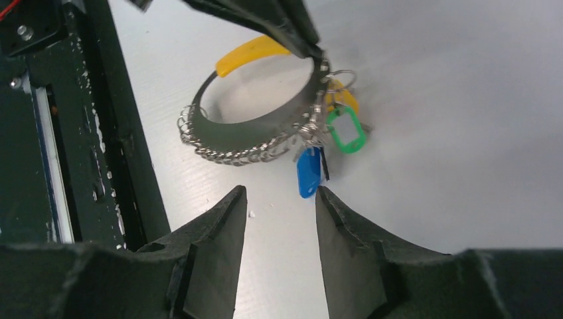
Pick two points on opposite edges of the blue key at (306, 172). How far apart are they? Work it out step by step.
Actual size ≈ 1.8 cm
Edges: (297, 173), (321, 172)
Size in the image = √((321 - 297)² + (173 - 172)²) = 24 px
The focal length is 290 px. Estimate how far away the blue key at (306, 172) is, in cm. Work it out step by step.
Distance from the camera = focal length × actual size / size in the image = 290 × 1.8 / 24 = 21.8 cm
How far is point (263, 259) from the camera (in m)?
0.224
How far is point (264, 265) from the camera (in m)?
0.223
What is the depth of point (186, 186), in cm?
24.6
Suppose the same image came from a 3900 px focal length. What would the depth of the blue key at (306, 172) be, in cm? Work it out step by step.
Distance from the camera = focal length × actual size / size in the image = 3900 × 1.8 / 24 = 292.5 cm
